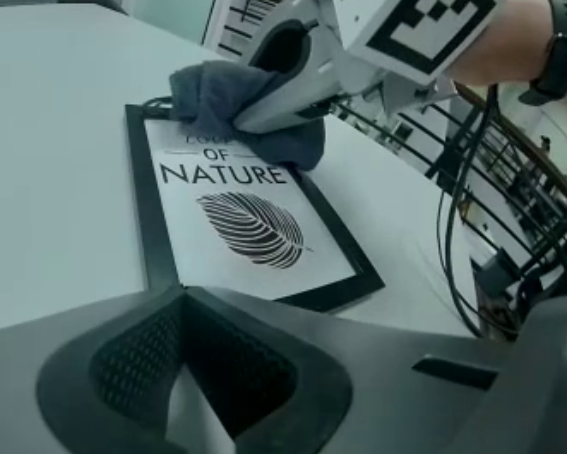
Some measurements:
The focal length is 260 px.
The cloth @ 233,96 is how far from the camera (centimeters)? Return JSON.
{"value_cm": 17.8}
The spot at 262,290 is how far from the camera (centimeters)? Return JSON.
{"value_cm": 15.2}
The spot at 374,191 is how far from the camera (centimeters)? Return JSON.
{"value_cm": 32.5}
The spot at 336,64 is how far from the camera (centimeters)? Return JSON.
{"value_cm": 14.2}
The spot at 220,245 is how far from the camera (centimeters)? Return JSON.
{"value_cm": 15.5}
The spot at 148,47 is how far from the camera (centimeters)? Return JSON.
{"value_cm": 33.2}
